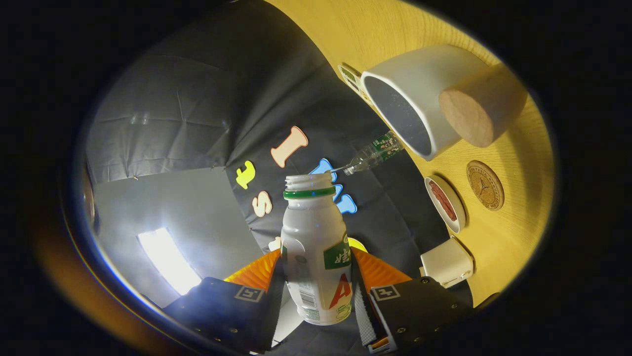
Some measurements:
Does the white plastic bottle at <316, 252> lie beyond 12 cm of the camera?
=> no
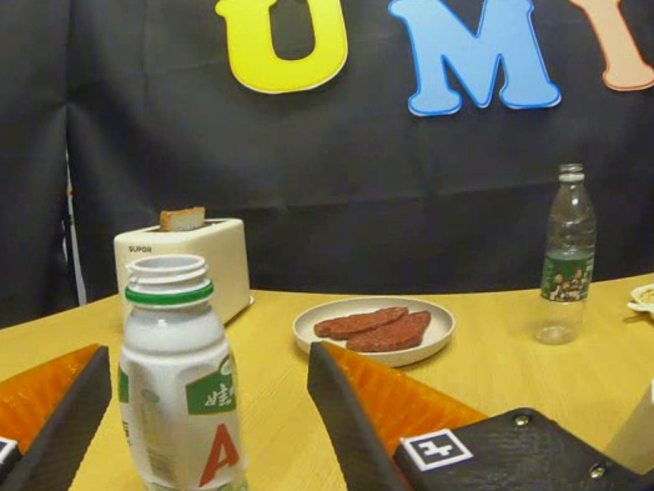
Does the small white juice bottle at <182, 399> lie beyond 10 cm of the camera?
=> yes
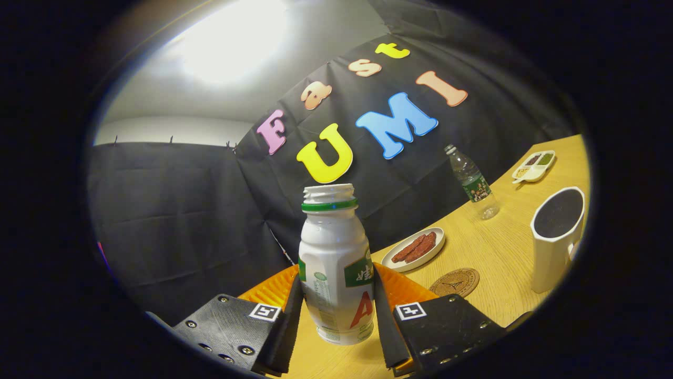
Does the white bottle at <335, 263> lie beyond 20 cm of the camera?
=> no
